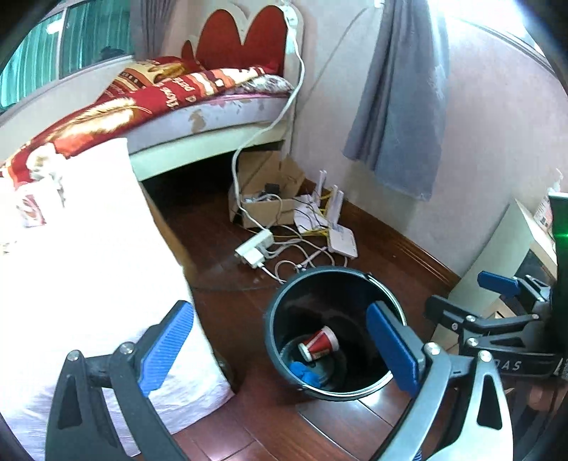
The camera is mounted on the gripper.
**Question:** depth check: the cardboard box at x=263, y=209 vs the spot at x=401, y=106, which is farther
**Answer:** The cardboard box

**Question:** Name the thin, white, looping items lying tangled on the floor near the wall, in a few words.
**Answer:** Electrical cables

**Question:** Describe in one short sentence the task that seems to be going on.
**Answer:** Trash seems to be getting thrown away in a bin.

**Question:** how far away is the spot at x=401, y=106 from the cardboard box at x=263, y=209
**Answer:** About 58.0 cm

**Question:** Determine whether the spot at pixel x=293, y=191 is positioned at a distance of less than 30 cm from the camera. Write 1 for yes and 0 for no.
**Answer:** 0

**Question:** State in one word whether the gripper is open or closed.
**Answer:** Open

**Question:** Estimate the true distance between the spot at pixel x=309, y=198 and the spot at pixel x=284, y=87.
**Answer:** About 50.0 cm

